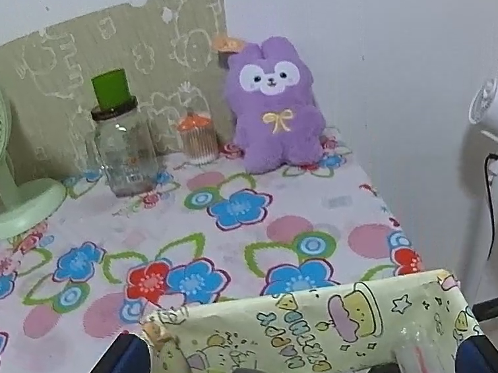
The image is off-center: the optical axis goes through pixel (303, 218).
From the gripper camera's point of view, where exactly is the small orange-lidded jar? Please answer with x, y, z in inches using the axes x right, y down, z forward.
(-6.4, -5.9, 23.8)
Tell me the x, y and z of the purple plush as seen from the camera, in inches, with x right, y down, z forward.
(-1.2, -5.9, 22.3)
In inches, what is the displacement from the camera's optical center to the green lid? Use the axes x right, y down, z forward.
(-10.4, -7.8, 19.7)
